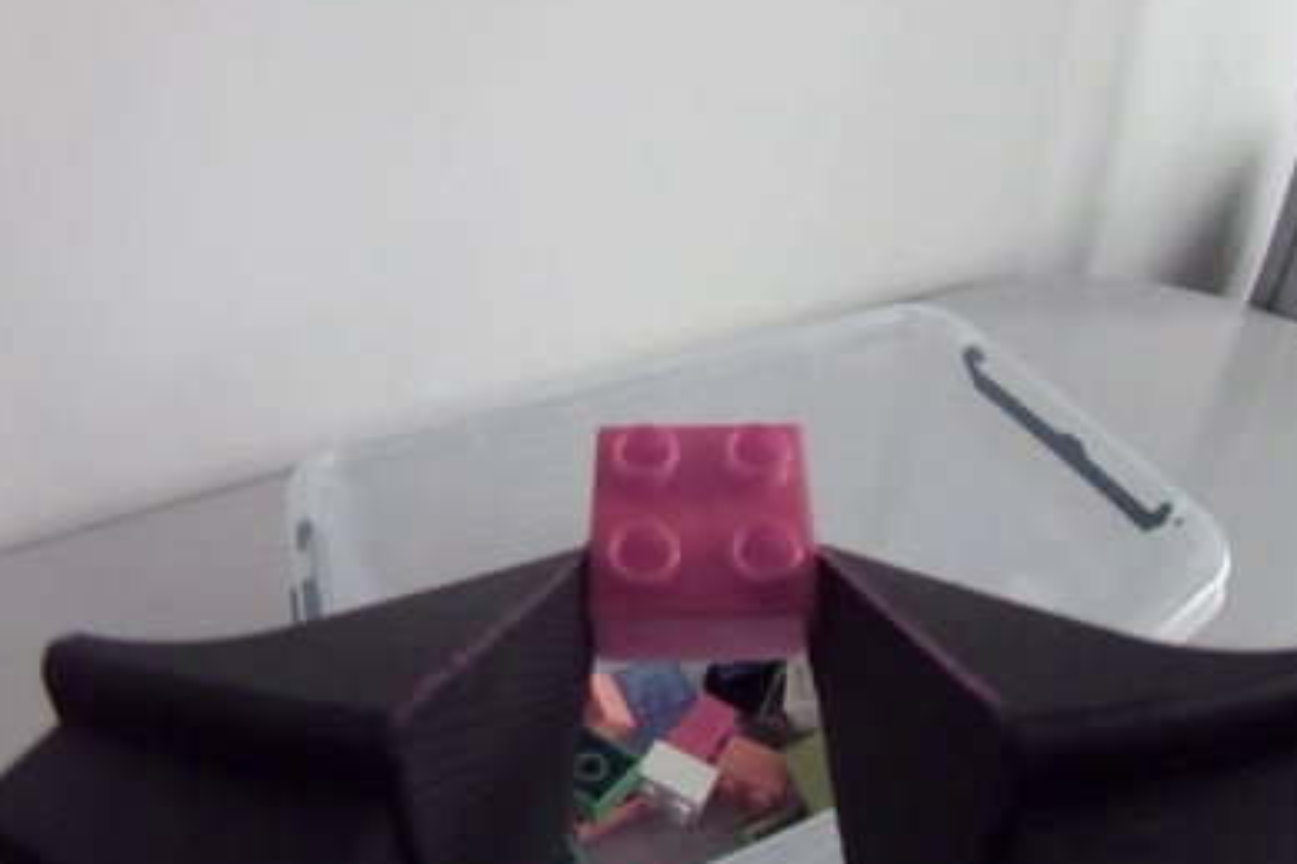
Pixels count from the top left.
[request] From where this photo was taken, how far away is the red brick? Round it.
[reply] 10 centimetres.
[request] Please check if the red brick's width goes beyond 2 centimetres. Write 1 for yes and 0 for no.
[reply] 1
